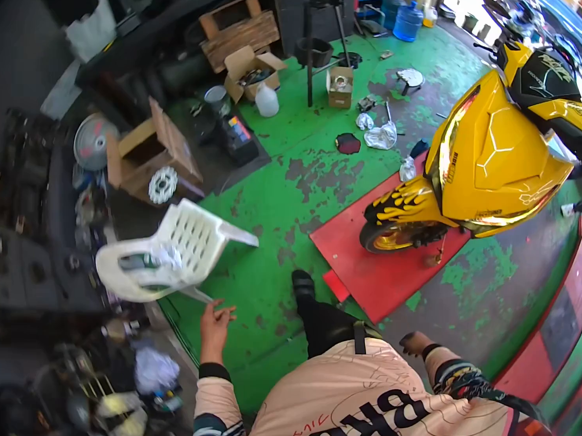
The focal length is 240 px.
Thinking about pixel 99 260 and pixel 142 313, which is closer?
pixel 99 260

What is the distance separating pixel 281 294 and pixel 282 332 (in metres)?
0.219

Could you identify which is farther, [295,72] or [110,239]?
[295,72]

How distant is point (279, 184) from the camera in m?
1.516

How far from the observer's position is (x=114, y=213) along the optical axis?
5.098 feet

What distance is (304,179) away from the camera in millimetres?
1511

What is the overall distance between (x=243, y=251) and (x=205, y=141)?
850mm

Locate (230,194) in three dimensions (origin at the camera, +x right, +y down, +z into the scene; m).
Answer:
(-0.398, -0.156, 1.558)

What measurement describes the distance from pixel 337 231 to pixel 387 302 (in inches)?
18.69

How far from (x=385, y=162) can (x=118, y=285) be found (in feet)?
5.089

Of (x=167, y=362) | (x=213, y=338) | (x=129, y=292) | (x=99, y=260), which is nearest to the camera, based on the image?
(x=213, y=338)

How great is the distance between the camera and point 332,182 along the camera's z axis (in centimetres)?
146.6

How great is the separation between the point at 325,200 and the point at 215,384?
1203mm

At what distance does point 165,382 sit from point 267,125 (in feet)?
5.835

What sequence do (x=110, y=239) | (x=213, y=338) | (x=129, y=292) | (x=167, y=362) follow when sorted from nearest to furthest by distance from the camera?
(x=213, y=338) → (x=129, y=292) → (x=167, y=362) → (x=110, y=239)

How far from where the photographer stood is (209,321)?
1.630 ft

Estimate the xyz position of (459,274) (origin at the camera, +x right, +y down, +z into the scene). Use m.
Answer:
(1.045, 0.361, 1.217)

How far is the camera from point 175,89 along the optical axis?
1.621 metres

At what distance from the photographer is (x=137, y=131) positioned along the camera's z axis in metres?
1.210

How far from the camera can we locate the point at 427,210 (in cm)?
67.2

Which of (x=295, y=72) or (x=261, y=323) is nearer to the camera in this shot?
(x=261, y=323)

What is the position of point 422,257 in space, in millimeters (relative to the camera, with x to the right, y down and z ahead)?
(690, 210, 1126)

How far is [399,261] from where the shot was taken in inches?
44.98
